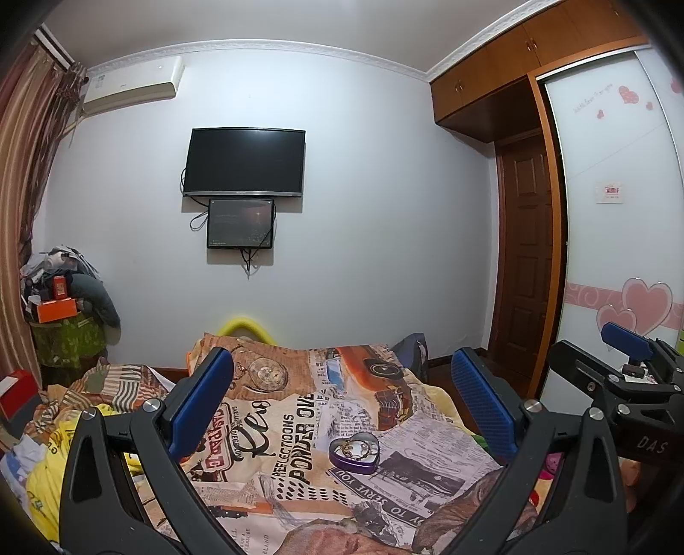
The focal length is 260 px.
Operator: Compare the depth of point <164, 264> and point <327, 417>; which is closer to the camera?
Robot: point <327, 417>
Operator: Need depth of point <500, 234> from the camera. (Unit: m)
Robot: 2.03
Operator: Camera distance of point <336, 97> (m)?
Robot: 1.57
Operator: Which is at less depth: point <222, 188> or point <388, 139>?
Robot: point <222, 188>
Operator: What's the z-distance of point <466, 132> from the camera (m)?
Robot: 1.89
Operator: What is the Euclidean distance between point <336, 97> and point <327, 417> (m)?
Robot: 1.90
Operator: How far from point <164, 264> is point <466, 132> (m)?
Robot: 2.56
